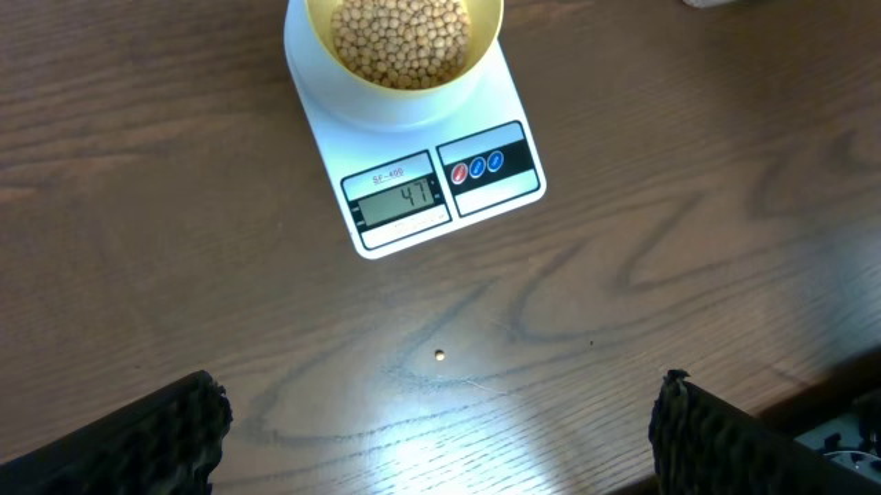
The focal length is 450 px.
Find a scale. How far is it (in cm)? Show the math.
Position in the image: (432, 164)
Edges: (315, 136), (507, 67)
Size in pixels = sqrt((507 - 315)^2 + (136 - 67)^2) = 204 px
Physical size ≈ 15.1 cm
Depth = focal length * physical size / size in pixels = 450 * 15.1 / 204 = 33.3 cm
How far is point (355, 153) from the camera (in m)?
0.32
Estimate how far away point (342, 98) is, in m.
0.29
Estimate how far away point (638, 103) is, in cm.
37.3
